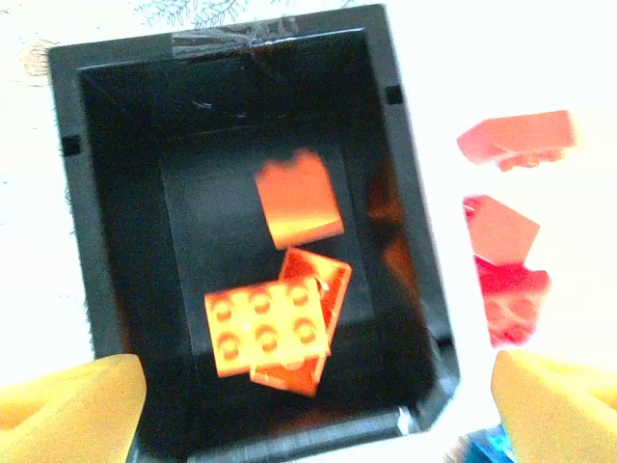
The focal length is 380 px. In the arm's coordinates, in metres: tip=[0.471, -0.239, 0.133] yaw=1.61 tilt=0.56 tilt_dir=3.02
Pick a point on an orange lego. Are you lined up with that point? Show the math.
Orange lego: at (264, 325)
Spot straight below the gripper: (302, 329)
Gap right in the image ≈ -0.016 m
Gap up in the image ≈ 0.002 m
Image right, in the arm's axes = (cos(yaw), sin(yaw)) = (cos(1.61), sin(1.61)) = (-0.039, 0.999)
Image up, in the arm's axes = (-sin(yaw), cos(yaw)) = (-0.999, -0.039)
Move = gap right * image right + gap up * image up = -0.016 * (-0.039, 0.999) + 0.002 * (-0.999, -0.039) = (-0.001, -0.016) m
Target = tip + move = (0.471, -0.239) + (-0.001, -0.016) = (0.470, -0.255) m
Distance to move = sqrt((-0.001)^2 + (-0.016)^2) = 0.016 m
Lined up (within 0.02 m)? 0.016 < 0.02, so yes
